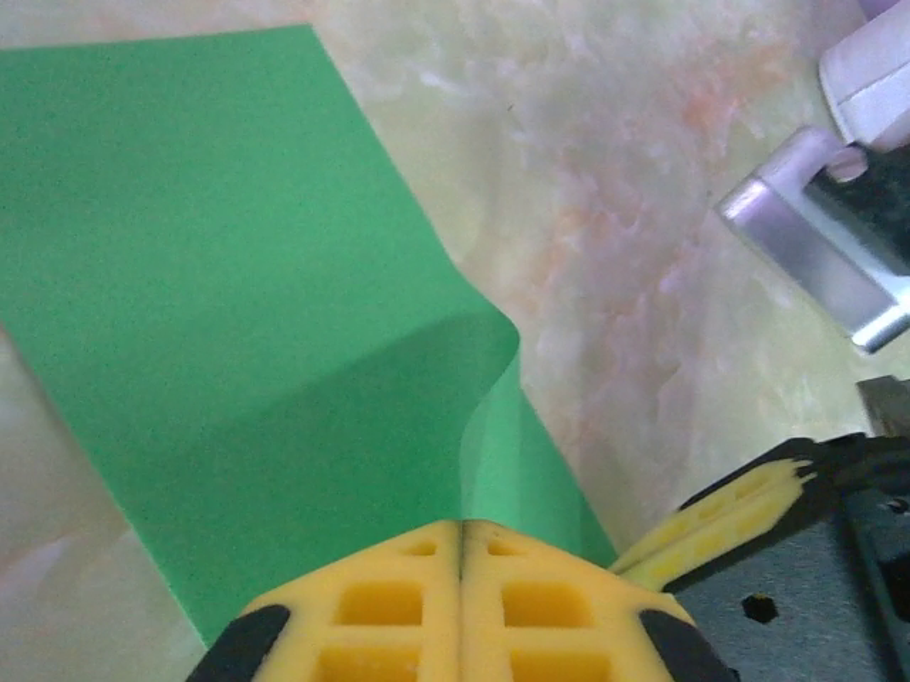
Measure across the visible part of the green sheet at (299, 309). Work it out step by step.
True size ≈ 9.7 cm
Edges: (85, 446), (430, 226)
Apparent size = sqrt((430 - 85)^2 + (446 - 226)^2) = 409 px
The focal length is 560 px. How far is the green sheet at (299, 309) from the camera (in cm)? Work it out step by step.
Depth = focal length * true size / apparent size = 560 * 9.7 / 409 = 13.3 cm
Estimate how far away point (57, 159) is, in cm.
11.4
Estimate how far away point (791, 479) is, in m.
0.12
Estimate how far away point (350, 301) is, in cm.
13.9
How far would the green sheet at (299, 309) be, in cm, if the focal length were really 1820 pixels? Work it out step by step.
Depth = focal length * true size / apparent size = 1820 * 9.7 / 409 = 43.2 cm
